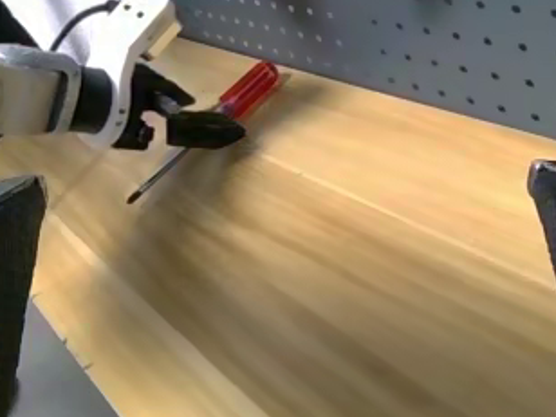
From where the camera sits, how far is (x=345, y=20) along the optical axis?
52.9 cm

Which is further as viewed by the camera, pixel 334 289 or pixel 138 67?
pixel 138 67

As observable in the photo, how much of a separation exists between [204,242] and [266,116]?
146mm

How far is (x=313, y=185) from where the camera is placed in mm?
495

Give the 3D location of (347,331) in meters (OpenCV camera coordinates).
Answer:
(0.036, 0.064, 0.387)

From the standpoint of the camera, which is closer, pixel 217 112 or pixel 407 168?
pixel 407 168

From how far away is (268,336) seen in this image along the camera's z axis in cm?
40.4

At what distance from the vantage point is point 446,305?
14.77 inches

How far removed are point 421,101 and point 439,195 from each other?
0.355 feet

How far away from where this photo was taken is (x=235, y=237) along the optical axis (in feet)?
1.59

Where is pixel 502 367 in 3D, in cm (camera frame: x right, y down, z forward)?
(10.1, 7.1, 33.6)

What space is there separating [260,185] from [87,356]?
0.555 feet

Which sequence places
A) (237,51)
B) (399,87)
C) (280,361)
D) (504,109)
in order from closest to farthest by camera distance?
(280,361) → (504,109) → (399,87) → (237,51)

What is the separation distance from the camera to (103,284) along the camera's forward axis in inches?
19.75

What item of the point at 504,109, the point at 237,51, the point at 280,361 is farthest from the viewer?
the point at 237,51

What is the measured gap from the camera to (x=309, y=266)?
1.428 ft

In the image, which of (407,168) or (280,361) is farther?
(407,168)

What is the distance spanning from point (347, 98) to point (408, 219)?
16.8 centimetres

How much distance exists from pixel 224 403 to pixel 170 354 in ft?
0.19

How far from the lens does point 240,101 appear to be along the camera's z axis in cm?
59.5

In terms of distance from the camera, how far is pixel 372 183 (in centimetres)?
47.2

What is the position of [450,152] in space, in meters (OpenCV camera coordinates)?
(0.110, -0.037, 0.466)

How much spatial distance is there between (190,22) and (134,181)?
0.24 metres
